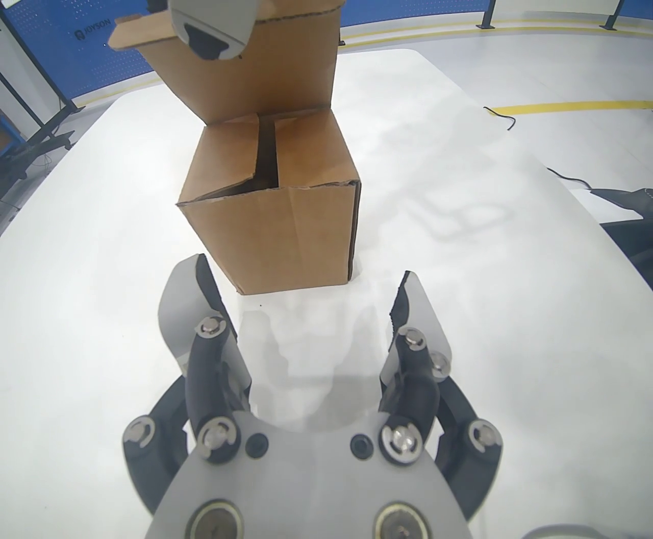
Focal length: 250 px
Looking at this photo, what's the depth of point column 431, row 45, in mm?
2089
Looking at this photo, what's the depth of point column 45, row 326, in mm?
178
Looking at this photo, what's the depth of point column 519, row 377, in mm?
128
